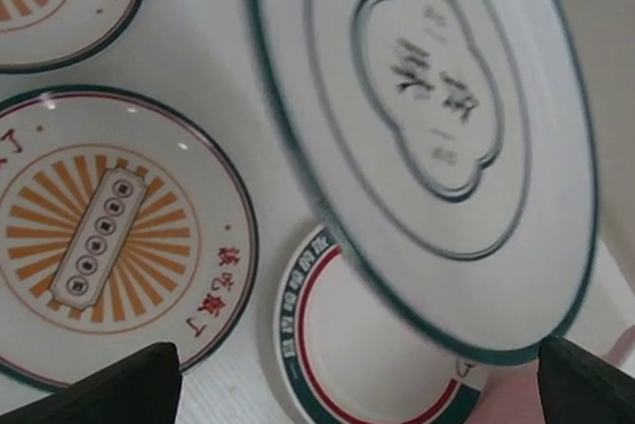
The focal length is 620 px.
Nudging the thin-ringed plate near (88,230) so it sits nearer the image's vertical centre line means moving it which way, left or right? Right.
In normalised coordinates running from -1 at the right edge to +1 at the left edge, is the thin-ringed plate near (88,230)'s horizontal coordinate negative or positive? Positive.
